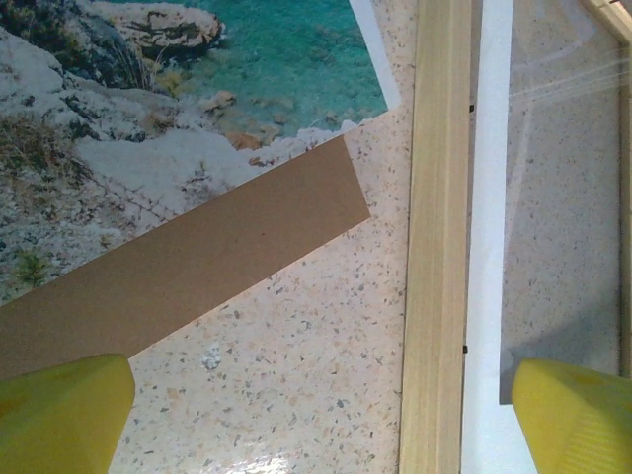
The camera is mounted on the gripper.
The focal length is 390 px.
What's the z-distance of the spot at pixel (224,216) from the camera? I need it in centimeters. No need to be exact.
Looks like 16 centimeters.
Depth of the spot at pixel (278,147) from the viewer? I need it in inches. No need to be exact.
Somewhere near 7 inches.
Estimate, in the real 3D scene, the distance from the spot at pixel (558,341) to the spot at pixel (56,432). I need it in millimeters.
I get 356 millimeters.
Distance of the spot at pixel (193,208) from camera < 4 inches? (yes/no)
No.
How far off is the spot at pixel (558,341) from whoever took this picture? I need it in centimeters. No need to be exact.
That's 32 centimeters.
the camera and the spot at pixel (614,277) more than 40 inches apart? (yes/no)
No.
